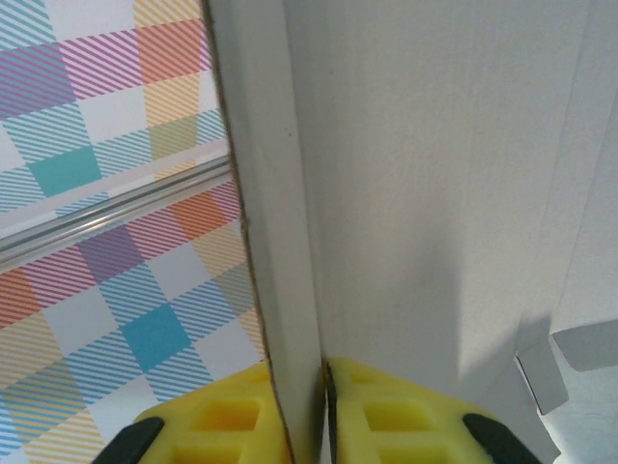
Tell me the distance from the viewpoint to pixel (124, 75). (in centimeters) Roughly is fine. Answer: roughly 50 centimeters
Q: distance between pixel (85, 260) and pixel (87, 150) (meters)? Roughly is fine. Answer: roughly 0.21 meters
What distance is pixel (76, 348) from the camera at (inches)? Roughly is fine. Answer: roughly 24 inches
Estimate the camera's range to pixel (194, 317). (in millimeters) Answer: roughly 672 millimeters
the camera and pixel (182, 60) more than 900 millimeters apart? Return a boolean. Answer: false
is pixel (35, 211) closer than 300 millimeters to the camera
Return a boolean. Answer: false
